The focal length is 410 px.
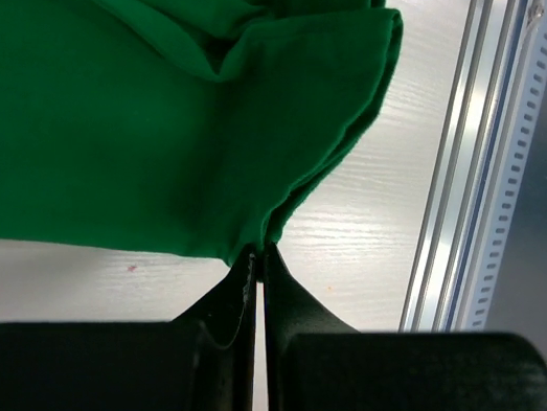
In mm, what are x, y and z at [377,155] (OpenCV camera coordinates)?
(63, -31, 252)

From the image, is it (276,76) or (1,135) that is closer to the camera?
(1,135)

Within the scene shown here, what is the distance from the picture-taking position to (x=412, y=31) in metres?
0.248

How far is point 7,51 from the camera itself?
0.422 feet

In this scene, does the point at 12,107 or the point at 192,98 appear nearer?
the point at 12,107

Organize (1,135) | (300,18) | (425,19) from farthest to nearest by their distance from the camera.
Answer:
(425,19)
(300,18)
(1,135)

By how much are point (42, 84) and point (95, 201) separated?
4.5 centimetres

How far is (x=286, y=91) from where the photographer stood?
15.5 centimetres

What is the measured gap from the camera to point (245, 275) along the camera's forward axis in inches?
4.27

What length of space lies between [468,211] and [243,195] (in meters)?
0.242

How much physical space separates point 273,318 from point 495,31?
1.014ft

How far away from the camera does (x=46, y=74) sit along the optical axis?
13.7 centimetres

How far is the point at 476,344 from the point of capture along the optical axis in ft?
0.110

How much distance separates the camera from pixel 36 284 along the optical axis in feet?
0.500

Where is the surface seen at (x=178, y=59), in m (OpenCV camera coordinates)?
(-0.038, -0.058, 0.159)

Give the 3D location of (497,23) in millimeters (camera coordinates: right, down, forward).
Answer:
(163, -132, 298)

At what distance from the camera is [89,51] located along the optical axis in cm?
14.3

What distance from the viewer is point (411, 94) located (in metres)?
0.260

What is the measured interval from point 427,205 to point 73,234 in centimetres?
23.4

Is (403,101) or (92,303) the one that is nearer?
(92,303)

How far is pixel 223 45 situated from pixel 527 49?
280 mm

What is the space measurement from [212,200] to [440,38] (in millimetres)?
196

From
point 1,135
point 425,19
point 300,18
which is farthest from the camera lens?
point 425,19
